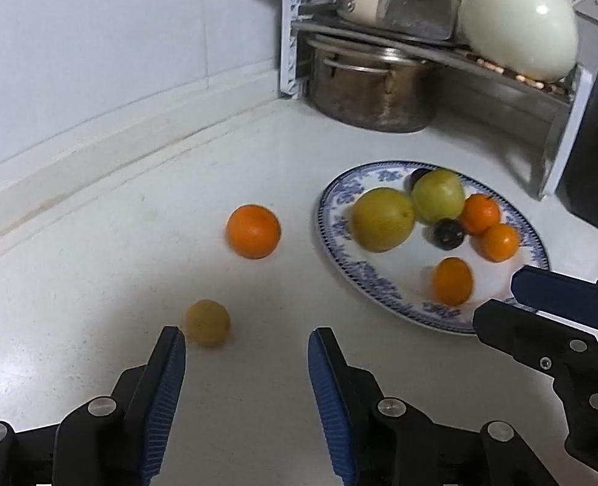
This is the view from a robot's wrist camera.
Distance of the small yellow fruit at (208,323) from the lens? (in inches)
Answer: 8.2 inches, roughly.
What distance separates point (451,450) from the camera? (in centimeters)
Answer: Close to 6.7 centimeters.
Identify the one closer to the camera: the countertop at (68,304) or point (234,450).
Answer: Point (234,450), by the look of it.
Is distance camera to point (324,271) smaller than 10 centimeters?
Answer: No.
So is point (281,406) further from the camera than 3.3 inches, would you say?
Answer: Yes.
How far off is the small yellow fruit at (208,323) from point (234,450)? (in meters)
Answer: It comes to 0.074 meters.
